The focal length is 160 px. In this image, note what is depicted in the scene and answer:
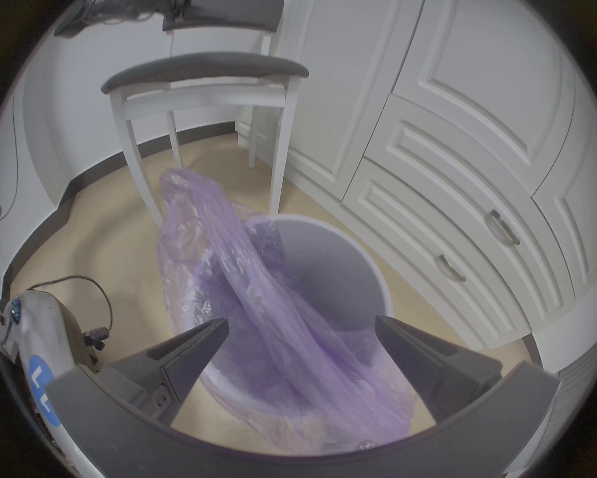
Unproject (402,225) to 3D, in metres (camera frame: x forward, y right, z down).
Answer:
(0.422, 0.302, -0.039)

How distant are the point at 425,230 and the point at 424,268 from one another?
0.420 feet

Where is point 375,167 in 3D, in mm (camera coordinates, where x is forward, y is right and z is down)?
(401, 212, -200)

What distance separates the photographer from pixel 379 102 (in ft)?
0.982

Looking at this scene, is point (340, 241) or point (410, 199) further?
point (410, 199)

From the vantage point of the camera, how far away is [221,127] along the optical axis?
2.971 feet

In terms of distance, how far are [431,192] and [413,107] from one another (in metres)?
0.205

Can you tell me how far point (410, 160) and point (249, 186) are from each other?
22.86 inches

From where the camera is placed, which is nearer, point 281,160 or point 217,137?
point 281,160

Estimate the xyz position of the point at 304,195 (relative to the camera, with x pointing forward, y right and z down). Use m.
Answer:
(0.670, 0.023, -0.183)

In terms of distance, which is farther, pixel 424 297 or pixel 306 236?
pixel 424 297

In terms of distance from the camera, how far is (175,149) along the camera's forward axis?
0.498m

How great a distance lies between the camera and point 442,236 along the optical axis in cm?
33.8

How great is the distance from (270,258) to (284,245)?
30 millimetres

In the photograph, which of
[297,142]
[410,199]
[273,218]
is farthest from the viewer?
[297,142]

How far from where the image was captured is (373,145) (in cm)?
37.0

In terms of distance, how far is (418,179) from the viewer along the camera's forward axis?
0.328m

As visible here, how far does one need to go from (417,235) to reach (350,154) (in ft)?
0.999

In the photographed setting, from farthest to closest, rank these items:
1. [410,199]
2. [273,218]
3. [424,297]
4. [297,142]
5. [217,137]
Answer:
[217,137], [297,142], [424,297], [410,199], [273,218]

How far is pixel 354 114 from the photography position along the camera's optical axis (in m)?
0.361

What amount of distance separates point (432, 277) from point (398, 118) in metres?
0.455

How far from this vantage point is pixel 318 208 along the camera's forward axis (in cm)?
63.7

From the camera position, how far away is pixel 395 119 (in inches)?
11.62
